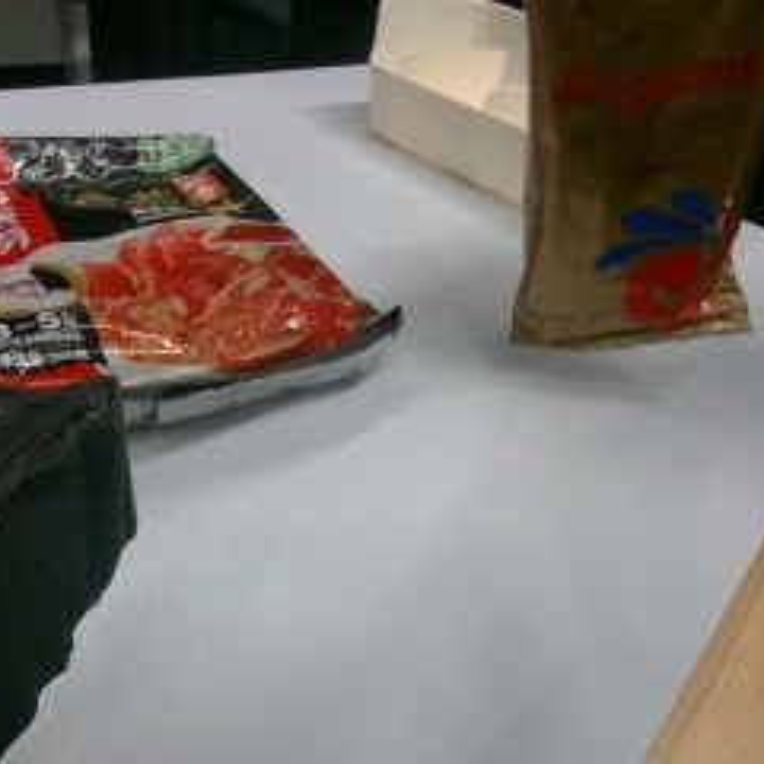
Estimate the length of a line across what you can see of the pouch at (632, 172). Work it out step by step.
Actual size ≈ 8.0 cm
Edge pixels: (528, 167), (754, 178)
Size in pixels = √((754 - 528)² + (178 - 167)²) = 226 px
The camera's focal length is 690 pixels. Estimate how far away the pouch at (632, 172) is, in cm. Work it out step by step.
Distance = focal length × actual size / size in pixels = 690 × 8.0 / 226 = 24.4 cm
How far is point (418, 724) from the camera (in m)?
0.172
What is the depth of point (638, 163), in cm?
24.3
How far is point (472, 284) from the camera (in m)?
0.361
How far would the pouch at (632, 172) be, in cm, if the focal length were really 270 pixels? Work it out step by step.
Distance = focal length × actual size / size in pixels = 270 × 8.0 / 226 = 9.6 cm
